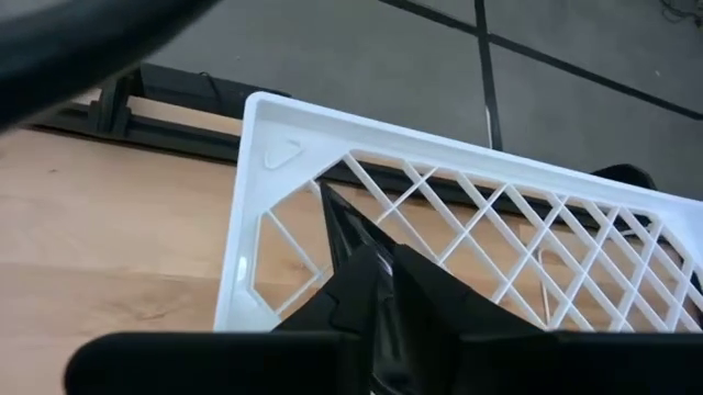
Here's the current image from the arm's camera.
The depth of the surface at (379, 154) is 0.195 m.
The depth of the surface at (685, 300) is 0.259 m.
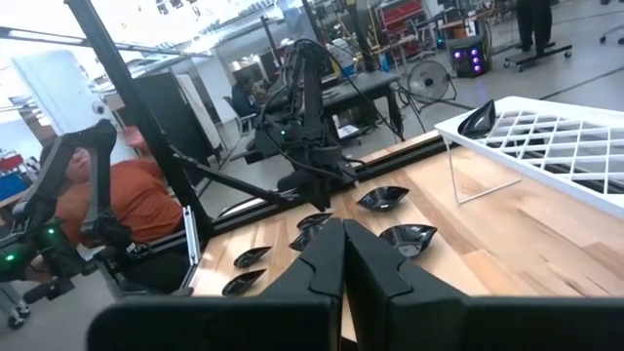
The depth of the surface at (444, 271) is 0.445 m.
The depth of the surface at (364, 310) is 0.077 m.
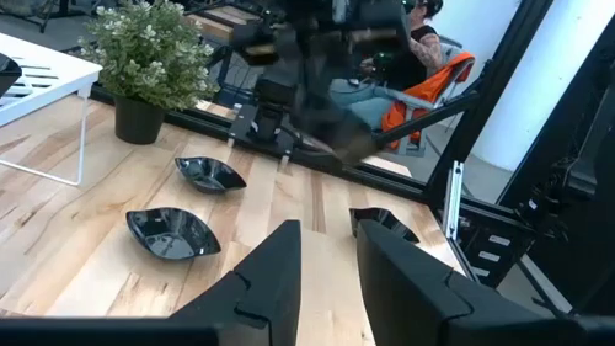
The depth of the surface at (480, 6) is 3.636 m.
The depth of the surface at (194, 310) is 0.060 m.
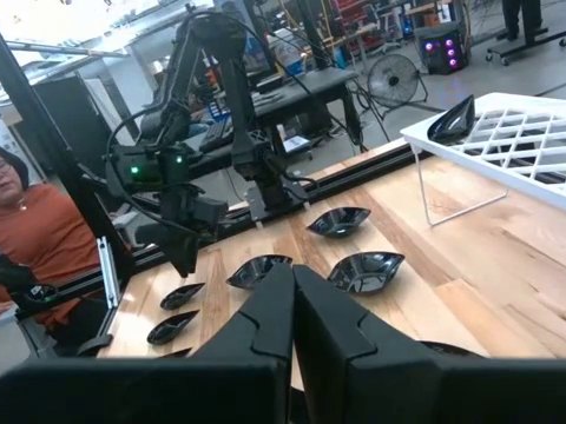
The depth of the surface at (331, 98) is 1.464 m.
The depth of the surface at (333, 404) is 0.068 m.
